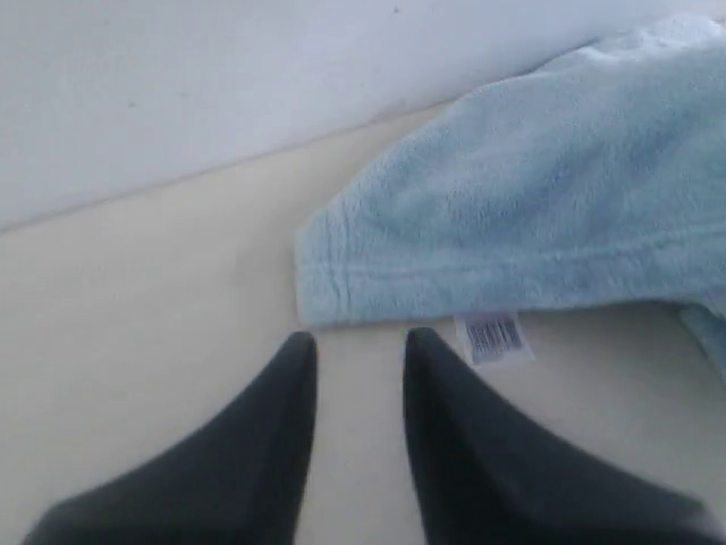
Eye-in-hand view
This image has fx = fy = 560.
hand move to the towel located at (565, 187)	right: 8 centimetres, up: 1 centimetre, forward: 12 centimetres
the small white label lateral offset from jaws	right: 5 centimetres
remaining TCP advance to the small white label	11 centimetres
